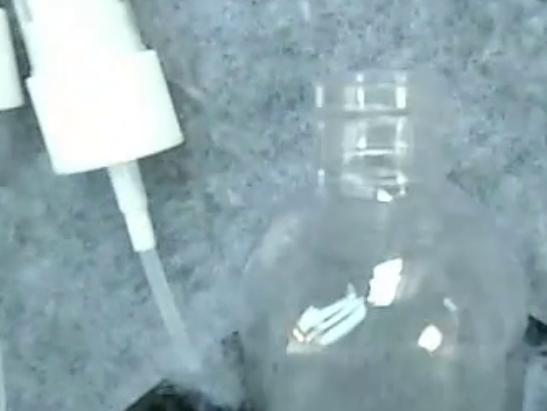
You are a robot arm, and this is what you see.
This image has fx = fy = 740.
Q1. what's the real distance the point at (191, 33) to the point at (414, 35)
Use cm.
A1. about 3.9 centimetres

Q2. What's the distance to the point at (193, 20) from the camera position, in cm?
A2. about 13.3 centimetres

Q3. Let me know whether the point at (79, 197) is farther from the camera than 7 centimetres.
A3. yep

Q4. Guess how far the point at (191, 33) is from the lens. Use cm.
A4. about 13.4 centimetres

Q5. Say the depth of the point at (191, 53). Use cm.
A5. about 13.5 centimetres

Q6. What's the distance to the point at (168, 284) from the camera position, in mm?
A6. about 153 millimetres

